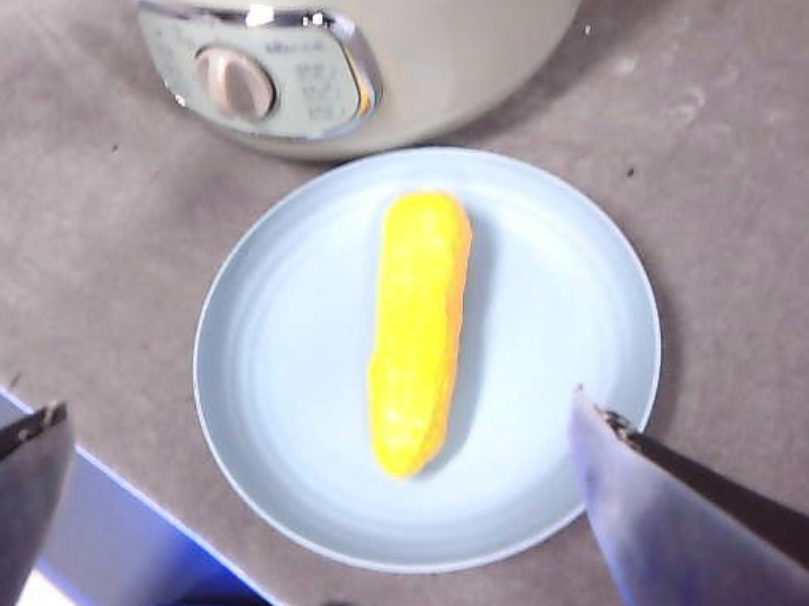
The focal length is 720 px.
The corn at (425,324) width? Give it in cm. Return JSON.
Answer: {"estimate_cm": 4}
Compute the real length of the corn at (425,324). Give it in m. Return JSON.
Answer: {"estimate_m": 0.13}
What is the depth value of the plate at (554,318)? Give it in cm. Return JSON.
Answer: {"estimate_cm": 32}
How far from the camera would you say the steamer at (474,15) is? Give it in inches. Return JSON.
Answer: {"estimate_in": 12}
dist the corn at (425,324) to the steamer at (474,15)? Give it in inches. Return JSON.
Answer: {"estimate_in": 5}
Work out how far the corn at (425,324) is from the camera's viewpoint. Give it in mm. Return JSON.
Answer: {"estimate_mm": 300}
